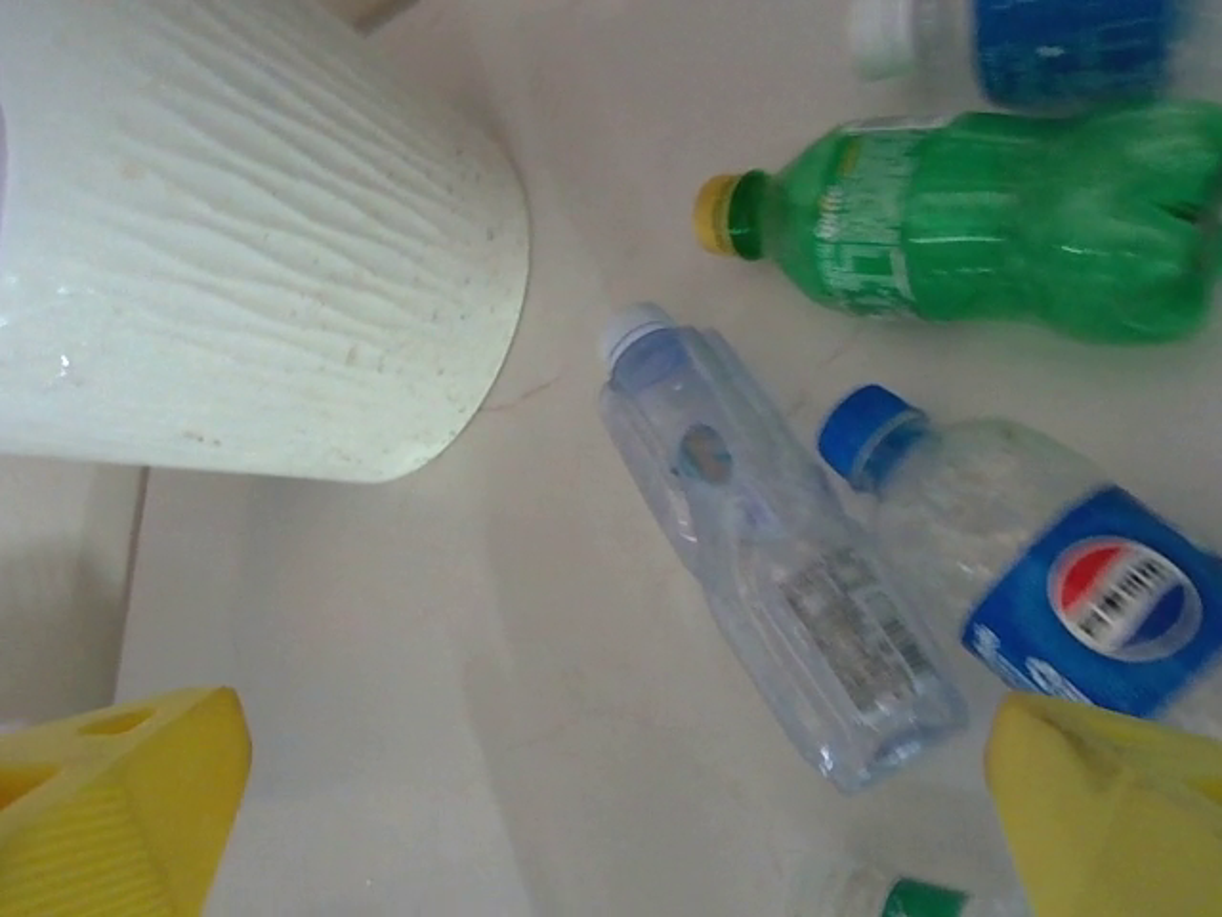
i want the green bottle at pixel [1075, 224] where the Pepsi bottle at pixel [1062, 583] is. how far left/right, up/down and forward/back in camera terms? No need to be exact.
9 millimetres to the left, 86 millimetres down and 8 millimetres back.
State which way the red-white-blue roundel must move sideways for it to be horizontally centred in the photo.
Left.
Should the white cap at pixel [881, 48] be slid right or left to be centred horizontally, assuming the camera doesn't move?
Left.
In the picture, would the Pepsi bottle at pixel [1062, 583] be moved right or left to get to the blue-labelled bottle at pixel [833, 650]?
Left.
